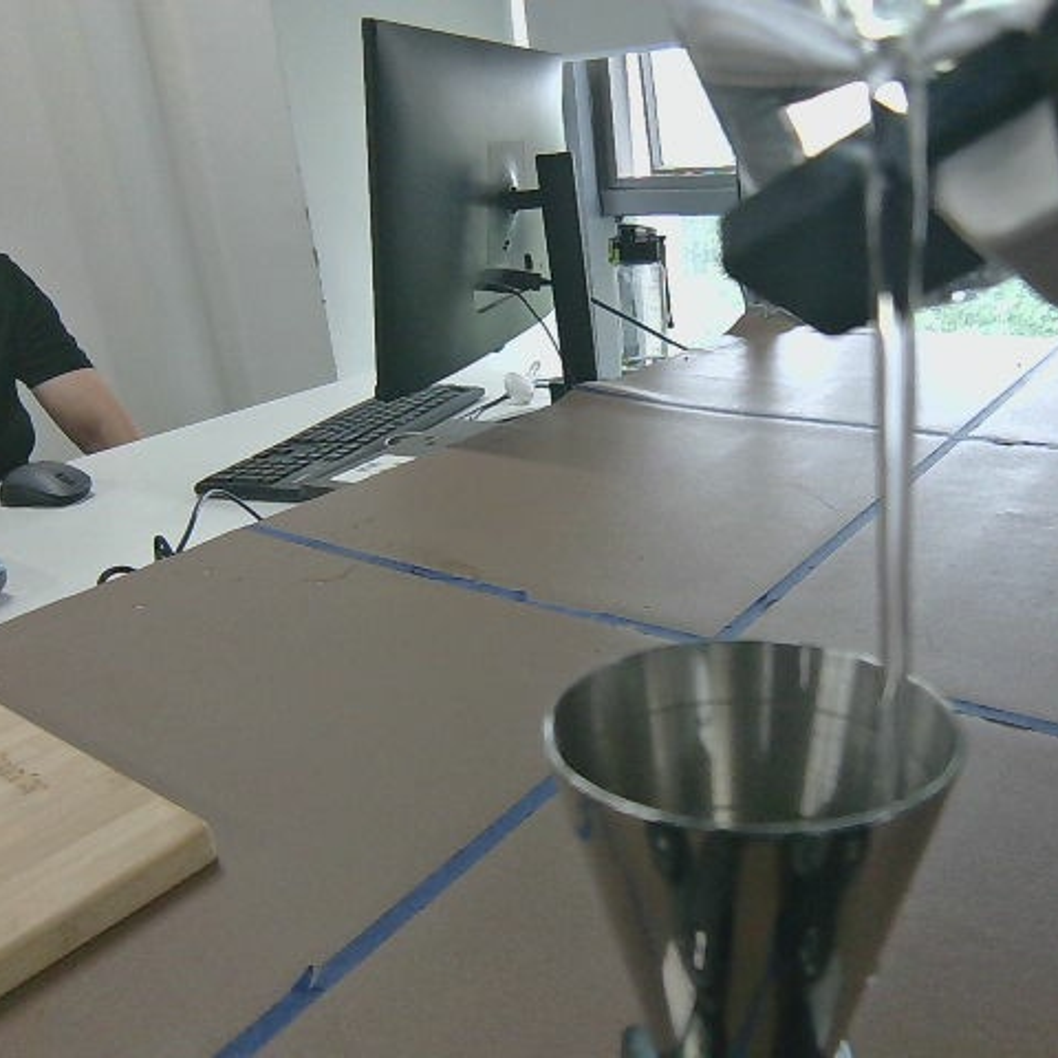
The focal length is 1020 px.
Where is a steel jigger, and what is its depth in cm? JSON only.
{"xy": [748, 836], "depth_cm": 13.9}
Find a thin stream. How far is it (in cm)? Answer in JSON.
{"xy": [902, 439], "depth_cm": 15.5}
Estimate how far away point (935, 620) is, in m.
0.553
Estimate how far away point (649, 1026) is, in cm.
17.2
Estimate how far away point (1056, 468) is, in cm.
76.5
